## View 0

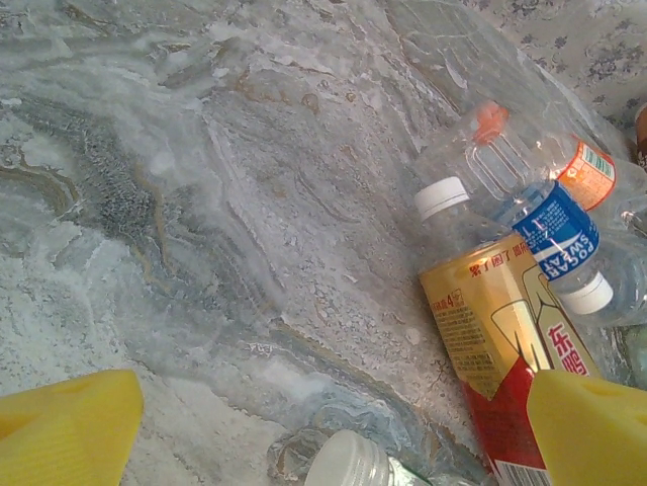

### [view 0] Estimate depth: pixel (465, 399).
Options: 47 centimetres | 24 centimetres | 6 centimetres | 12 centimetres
24 centimetres

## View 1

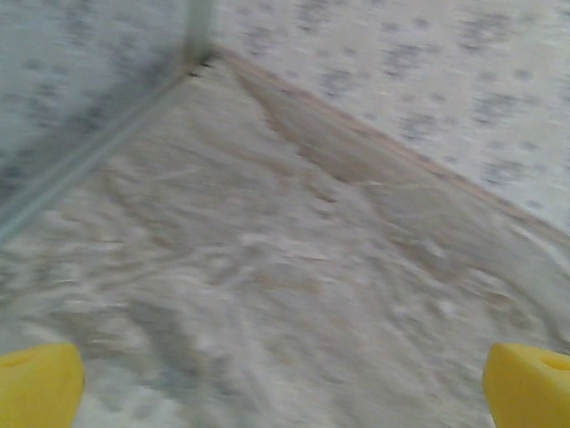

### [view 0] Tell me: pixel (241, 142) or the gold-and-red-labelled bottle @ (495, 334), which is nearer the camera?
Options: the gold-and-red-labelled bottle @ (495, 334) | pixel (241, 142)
the gold-and-red-labelled bottle @ (495, 334)

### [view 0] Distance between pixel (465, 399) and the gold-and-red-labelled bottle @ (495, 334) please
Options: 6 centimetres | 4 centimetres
6 centimetres

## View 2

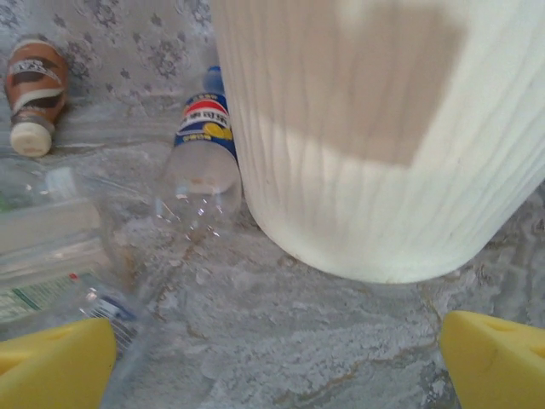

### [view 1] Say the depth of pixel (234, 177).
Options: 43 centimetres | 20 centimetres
43 centimetres

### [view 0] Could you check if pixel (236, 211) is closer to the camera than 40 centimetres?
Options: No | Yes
Yes

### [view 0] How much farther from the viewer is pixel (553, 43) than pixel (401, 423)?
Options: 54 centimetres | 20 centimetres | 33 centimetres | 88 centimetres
20 centimetres

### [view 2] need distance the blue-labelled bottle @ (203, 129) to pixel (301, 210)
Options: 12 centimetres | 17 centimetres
12 centimetres

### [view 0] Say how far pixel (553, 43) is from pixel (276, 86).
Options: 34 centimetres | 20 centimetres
34 centimetres

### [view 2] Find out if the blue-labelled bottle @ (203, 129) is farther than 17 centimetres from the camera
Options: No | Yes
Yes

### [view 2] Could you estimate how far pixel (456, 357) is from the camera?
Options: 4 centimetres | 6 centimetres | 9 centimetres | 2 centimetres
9 centimetres

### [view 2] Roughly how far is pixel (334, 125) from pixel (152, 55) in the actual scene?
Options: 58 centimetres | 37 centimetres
37 centimetres

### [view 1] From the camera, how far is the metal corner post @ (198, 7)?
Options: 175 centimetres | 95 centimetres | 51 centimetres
51 centimetres

